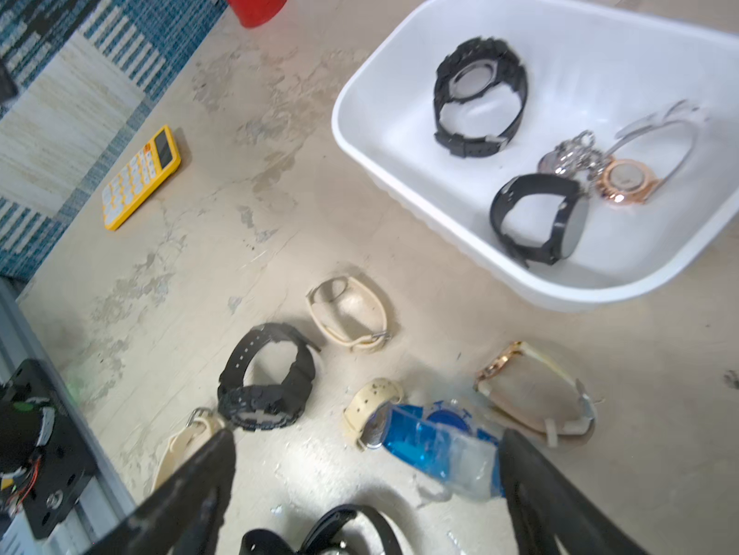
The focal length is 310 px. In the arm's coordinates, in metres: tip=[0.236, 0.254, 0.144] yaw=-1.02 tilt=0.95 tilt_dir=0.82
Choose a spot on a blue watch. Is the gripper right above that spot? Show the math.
Blue watch: pixel (439, 437)
Going straight down, the gripper lands at: (412, 446)
Gap right in the image ~ 0.013 m
Gap up in the image ~ 0.004 m
Image right, in the arm's axes = (cos(yaw), sin(yaw)) = (cos(-1.02), sin(-1.02)) = (0.523, -0.852)
Image up, in the arm's axes = (-sin(yaw), cos(yaw)) = (0.852, 0.523)
Move = gap right * image right + gap up * image up = 0.013 * (0.523, -0.852) + 0.004 * (0.852, 0.523) = (0.010, -0.009) m
Goal = tip + move = (0.236, 0.254) + (0.010, -0.009) = (0.246, 0.245) m
Distance to move = sqrt(0.010**2 + (-0.009)**2) = 0.013 m
Lined up (within 0.02 m)? 0.013 < 0.02, so yes
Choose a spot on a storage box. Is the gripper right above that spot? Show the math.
Storage box: pixel (626, 287)
Going straight down, the gripper lands at: (412, 446)
Gap right in the image ~ 0.101 m
Gap up in the image ~ 0.062 m
Image right, in the arm's axes = (cos(yaw), sin(yaw)) = (cos(-1.02), sin(-1.02)) = (0.523, -0.852)
Image up, in the arm's axes = (-sin(yaw), cos(yaw)) = (0.852, 0.523)
Move = gap right * image right + gap up * image up = 0.101 * (0.523, -0.852) + 0.062 * (0.852, 0.523) = (0.106, -0.054) m
Goal = tip + move = (0.236, 0.254) + (0.106, -0.054) = (0.342, 0.200) m
Distance to move = sqrt(0.106**2 + (-0.054)**2) = 0.119 m
Lined up (within 0.02 m)? 0.119 >= 0.02, so no
